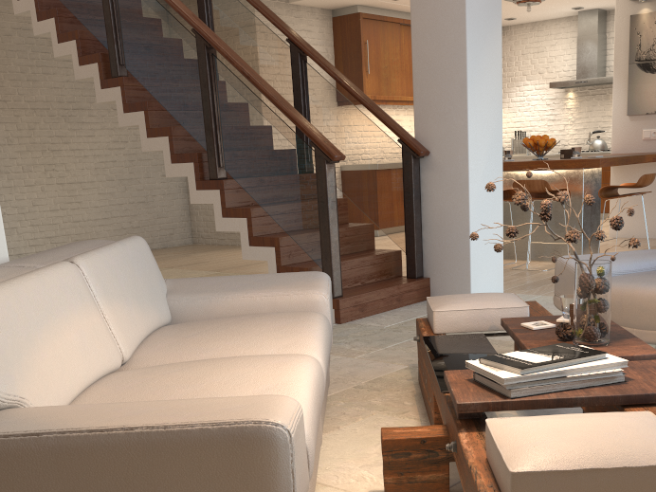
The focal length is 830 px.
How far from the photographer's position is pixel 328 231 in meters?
5.29

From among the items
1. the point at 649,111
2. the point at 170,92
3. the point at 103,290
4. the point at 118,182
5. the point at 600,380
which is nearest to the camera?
the point at 600,380

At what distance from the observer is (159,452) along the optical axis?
5.47 ft

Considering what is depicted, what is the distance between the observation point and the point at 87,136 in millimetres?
10236

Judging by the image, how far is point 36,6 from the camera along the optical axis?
7099 mm

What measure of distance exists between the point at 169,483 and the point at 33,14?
6.26m

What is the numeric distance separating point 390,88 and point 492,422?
9.68 metres

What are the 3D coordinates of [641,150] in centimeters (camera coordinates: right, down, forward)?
(340, -103, 910)

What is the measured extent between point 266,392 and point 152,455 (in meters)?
0.58

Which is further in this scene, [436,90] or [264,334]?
[436,90]

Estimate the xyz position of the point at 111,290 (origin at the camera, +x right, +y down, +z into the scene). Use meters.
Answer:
(-0.76, 0.16, 2.98)

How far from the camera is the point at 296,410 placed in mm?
1875

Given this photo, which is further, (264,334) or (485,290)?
(485,290)

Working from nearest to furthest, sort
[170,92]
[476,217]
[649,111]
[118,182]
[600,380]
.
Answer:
[600,380] → [476,217] → [170,92] → [649,111] → [118,182]

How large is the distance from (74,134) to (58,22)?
10.9ft

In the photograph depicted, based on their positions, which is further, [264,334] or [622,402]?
[264,334]

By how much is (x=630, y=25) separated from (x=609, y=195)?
2.64 meters

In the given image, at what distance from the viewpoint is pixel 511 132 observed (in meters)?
13.2

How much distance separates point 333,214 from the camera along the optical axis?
17.4ft

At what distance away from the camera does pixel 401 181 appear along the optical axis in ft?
19.8

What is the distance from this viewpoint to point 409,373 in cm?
398

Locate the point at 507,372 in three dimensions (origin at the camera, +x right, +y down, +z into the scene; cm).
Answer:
(49, 34, 222)

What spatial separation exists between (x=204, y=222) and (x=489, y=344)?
8.38m
